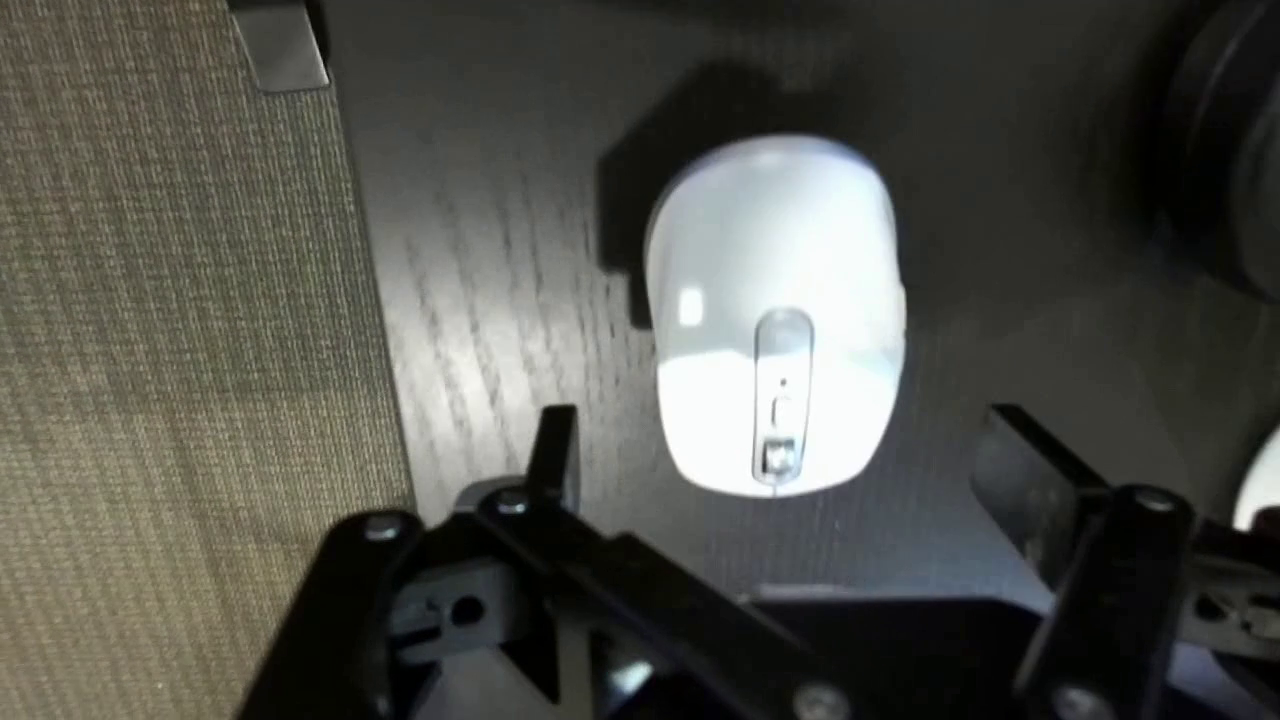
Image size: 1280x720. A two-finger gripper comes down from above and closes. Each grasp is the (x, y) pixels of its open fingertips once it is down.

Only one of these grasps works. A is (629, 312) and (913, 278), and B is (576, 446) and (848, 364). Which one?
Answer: A

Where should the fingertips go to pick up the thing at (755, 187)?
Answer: [[612, 324], [931, 297]]

